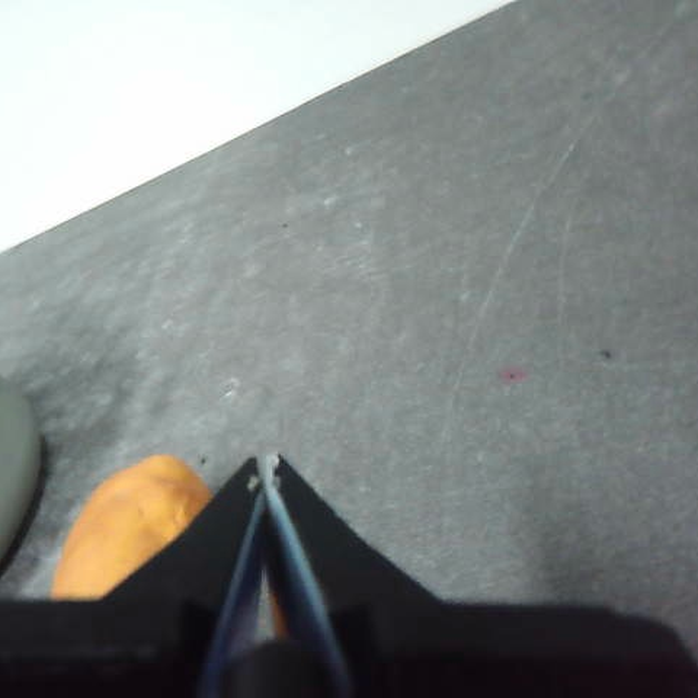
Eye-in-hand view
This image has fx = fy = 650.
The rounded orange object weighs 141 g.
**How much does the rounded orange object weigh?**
The rounded orange object weighs 141 g.

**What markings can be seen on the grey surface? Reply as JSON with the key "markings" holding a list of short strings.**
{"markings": ["thin pale scratches", "a small pinkish-red spot", "small dark specks"]}

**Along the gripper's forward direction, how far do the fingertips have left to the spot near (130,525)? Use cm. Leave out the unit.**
7.4

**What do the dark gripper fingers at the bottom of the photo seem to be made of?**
Probably plastic or rubber

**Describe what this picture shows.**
A dark gripper with its fingertips together is over a scuffed grey surface, with a rounded orange object partly behind it, part of a grey-green object at the left edge, and a bright white area at the top left.

